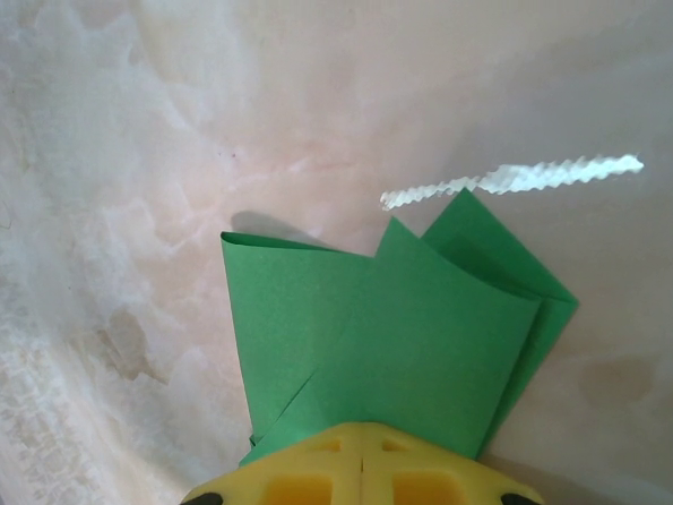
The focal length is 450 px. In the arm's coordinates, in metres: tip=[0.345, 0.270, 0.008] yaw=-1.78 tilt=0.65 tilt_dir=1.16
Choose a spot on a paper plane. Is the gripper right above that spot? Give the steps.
Paper plane: pixel (384, 328)
Going straight down, the gripper lands at: (365, 444)
Error right in the image ≈ 0.005 m
Error up in the image ≈ 0.029 m
Image right, in the arm's axes = (cos(yaw), sin(yaw)) = (cos(-1.78), sin(-1.78)) = (-0.208, -0.978)
Image up, in the arm's axes = (-sin(yaw), cos(yaw)) = (0.978, -0.208)
Move = error right · image right + error up · image up = 0.005 · (-0.208, -0.978) + 0.029 · (0.978, -0.208) = (0.027, -0.011) m
Goal = tip + move = (0.345, 0.270) + (0.027, -0.011) = (0.372, 0.259) m
Distance to move = √(0.027² + (-0.011)²) = 0.029 m
Lined up (within 0.02 m)? 0.029 ≥ 0.02, so no
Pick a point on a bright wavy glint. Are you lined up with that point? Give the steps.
Bright wavy glint: pixel (508, 181)
Going straight down, the gripper lands at: (365, 444)
Error right in the image ≈ 0.026 m
Error up in the image ≈ 0.057 m
Image right, in the arm's axes = (cos(yaw), sin(yaw)) = (cos(-1.78), sin(-1.78)) = (-0.208, -0.978)
Image up, in the arm's axes = (-sin(yaw), cos(yaw)) = (0.978, -0.208)
Move = error right · image right + error up · image up = 0.026 · (-0.208, -0.978) + 0.057 · (0.978, -0.208) = (0.050, -0.037) m
Goal = tip + move = (0.345, 0.270) + (0.050, -0.037) = (0.395, 0.233) m
Distance to move = √(0.050² + (-0.037)²) = 0.062 m
Lined up (within 0.02 m)? 0.062 ≥ 0.02, so no
